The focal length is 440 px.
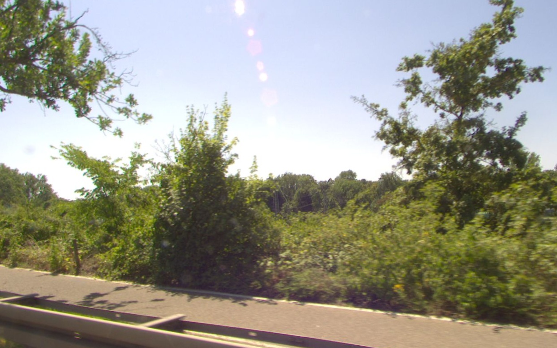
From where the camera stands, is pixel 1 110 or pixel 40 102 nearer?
pixel 1 110

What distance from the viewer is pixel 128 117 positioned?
768 centimetres

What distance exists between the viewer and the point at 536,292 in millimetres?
5026

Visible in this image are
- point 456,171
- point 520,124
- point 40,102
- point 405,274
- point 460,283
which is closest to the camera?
point 460,283

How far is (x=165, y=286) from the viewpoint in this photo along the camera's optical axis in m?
8.21

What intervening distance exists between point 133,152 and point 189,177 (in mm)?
5068

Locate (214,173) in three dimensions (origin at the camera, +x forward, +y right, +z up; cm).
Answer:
(856, -121, 0)

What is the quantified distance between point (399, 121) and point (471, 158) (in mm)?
2158

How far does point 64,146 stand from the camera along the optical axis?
1231cm

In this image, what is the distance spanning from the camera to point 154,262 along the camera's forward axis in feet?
27.6

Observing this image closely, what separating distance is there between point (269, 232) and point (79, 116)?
4817 mm

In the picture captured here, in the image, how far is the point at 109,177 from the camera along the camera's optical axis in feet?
43.0

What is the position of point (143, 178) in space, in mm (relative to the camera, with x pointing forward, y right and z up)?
(13873, -4137, -161)

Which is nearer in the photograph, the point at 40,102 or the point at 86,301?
the point at 86,301

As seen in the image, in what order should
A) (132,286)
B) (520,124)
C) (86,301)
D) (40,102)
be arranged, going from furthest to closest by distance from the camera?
(520,124) → (40,102) → (132,286) → (86,301)

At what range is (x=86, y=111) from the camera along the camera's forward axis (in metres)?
9.76

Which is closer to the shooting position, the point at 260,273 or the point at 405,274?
the point at 405,274

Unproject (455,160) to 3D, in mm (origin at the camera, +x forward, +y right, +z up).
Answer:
(10429, 4238, 295)

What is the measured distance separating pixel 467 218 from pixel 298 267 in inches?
194

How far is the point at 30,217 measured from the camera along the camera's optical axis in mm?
14670

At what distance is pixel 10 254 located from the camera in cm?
1245

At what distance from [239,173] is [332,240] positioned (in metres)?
2.17

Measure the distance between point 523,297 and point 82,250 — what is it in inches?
448
